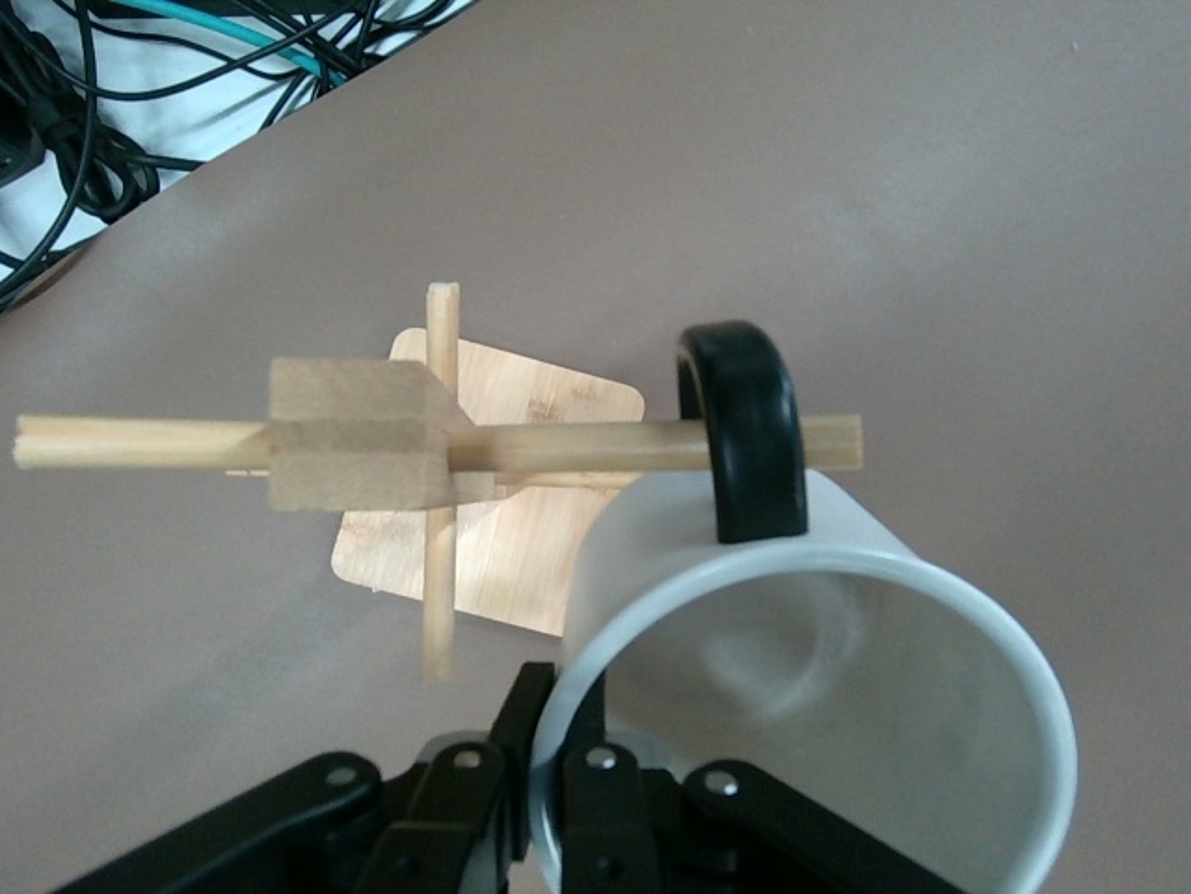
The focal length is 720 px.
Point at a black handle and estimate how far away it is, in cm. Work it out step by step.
Pixel: (734, 380)
Opposite edges: (724, 323), (760, 538)
Apparent size = sqrt((760 - 724)**2 + (538 - 323)**2) = 218 px
Actual size ~ 3.9 cm
Distance from the camera = focal length * actual size / apparent size = 720 * 3.9 / 218 = 12.9 cm
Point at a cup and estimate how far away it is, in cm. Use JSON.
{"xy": [821, 656], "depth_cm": 20.3}
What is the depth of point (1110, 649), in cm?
47.8
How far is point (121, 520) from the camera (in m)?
0.44
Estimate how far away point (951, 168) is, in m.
0.49
